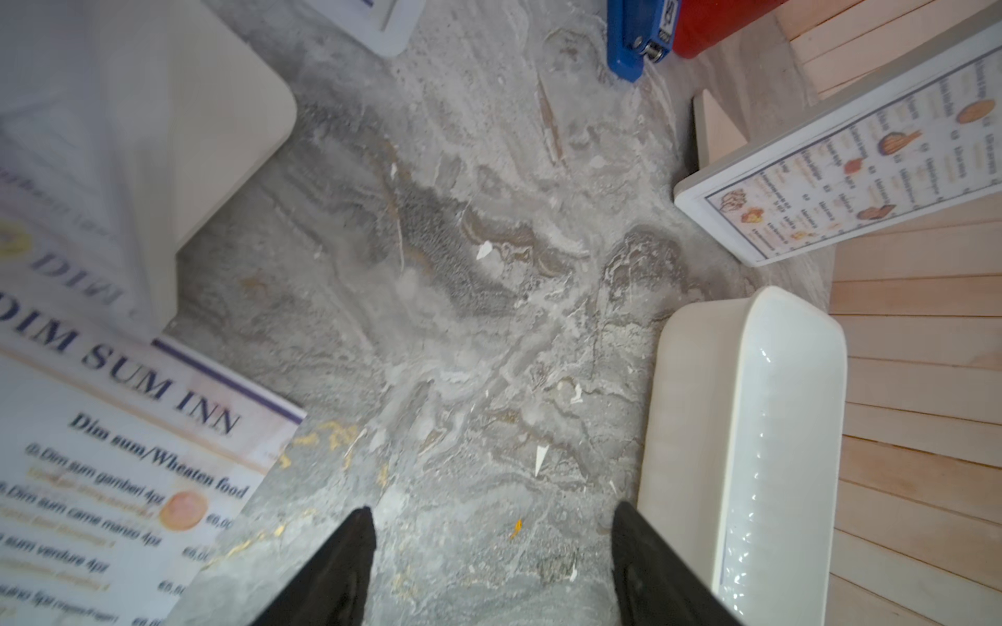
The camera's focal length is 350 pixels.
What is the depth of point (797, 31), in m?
0.442
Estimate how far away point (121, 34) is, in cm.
12.1
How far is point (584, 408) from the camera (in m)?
0.250
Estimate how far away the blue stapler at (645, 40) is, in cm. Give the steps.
Actual size ≈ 4.2 cm
Opposite edges: (607, 40), (672, 40)
Size in pixels = 672 − 607 = 65 px
Distance from the camera = focal length × actual size / size in pixels = 350 × 4.2 / 65 = 22.6 cm
